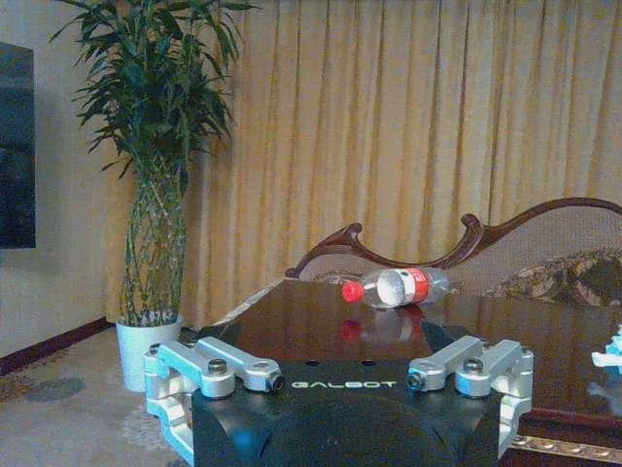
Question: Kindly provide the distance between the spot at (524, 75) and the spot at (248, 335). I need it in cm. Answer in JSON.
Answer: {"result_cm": 252}

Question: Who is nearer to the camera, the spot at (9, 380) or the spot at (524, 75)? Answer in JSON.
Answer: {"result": "spot at (9, 380)"}

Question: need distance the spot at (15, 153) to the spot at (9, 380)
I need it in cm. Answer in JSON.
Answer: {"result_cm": 117}

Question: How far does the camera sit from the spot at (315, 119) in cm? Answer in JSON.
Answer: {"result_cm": 247}

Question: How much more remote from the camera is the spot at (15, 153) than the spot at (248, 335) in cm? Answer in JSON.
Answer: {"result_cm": 132}

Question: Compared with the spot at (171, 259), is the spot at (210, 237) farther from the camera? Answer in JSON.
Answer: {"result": true}

